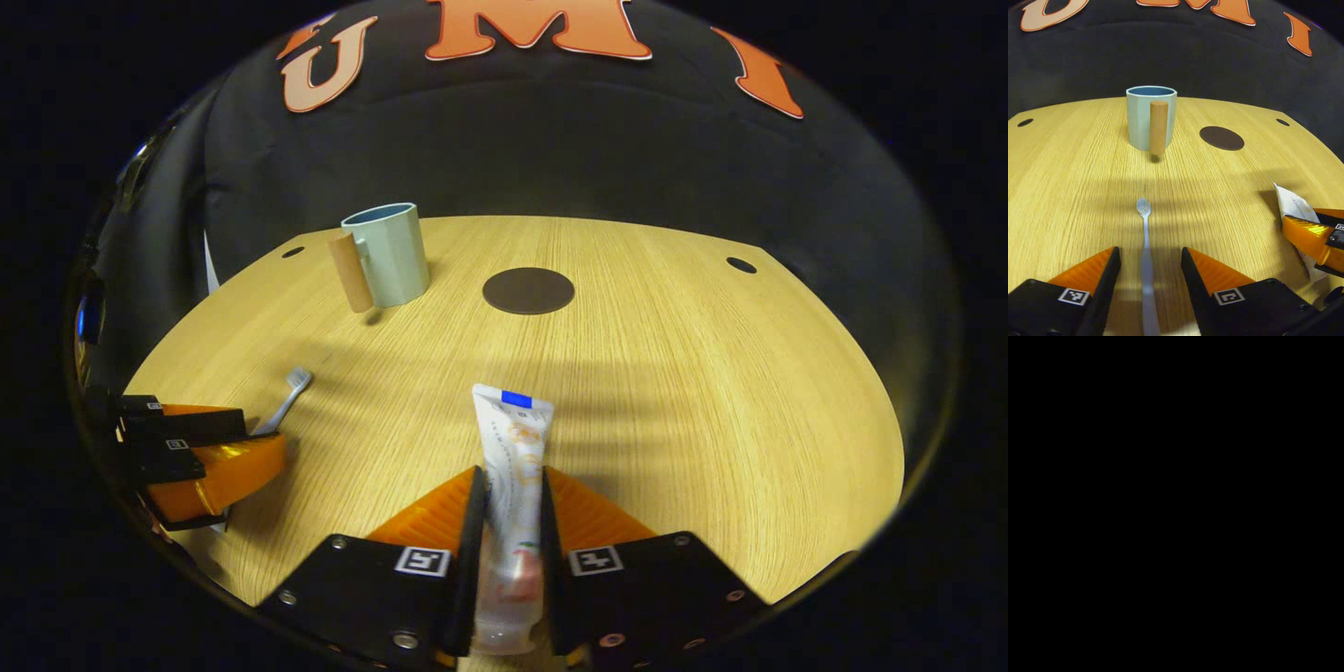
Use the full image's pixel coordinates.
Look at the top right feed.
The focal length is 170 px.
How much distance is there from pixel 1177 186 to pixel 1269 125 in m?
0.46

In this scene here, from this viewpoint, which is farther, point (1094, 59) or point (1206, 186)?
point (1094, 59)

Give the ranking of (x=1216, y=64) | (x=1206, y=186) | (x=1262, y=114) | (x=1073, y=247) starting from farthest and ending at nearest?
1. (x=1262, y=114)
2. (x=1216, y=64)
3. (x=1206, y=186)
4. (x=1073, y=247)

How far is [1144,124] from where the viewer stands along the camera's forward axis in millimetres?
281

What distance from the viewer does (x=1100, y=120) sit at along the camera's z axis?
1.367 feet

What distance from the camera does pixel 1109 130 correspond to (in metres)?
0.38

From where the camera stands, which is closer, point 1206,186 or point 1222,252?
point 1222,252

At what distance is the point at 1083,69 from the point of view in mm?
375

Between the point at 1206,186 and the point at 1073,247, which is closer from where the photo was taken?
the point at 1073,247

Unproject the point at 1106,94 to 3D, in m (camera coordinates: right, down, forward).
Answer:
(-0.214, -0.276, 0.468)

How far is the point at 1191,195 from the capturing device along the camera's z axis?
0.26m

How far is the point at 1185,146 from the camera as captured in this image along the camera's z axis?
357mm

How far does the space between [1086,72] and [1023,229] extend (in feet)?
1.64

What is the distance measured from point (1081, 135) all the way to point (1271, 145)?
49.9 centimetres

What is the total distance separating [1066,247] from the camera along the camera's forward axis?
160 mm

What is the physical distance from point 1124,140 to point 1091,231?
0.765 ft

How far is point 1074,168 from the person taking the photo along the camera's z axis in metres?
0.27

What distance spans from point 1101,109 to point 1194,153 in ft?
1.13

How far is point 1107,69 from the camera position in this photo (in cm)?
39.8

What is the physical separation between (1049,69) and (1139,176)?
496 mm

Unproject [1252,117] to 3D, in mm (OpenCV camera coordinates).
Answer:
(276, -200, 534)

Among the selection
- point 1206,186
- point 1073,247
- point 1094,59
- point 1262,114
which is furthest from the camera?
point 1262,114

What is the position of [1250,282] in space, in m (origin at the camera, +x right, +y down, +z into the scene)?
(0.059, 0.089, 0.086)
